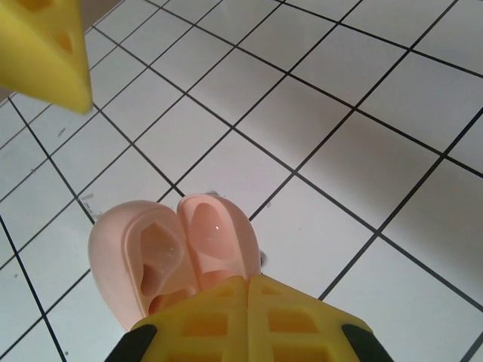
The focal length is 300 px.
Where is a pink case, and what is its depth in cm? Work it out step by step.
Location: (155, 256)
Endpoints: (95, 279), (245, 215)
Size in pixels = √((245 − 95)² + (279 − 215)²) = 163 px
Real size ≈ 5.0 cm
Depth = focal length × real size / size in pixels = 300 × 5.0 / 163 = 9.2 cm
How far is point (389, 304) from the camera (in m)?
0.24
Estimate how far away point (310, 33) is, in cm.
39.5
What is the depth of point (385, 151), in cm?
29.9
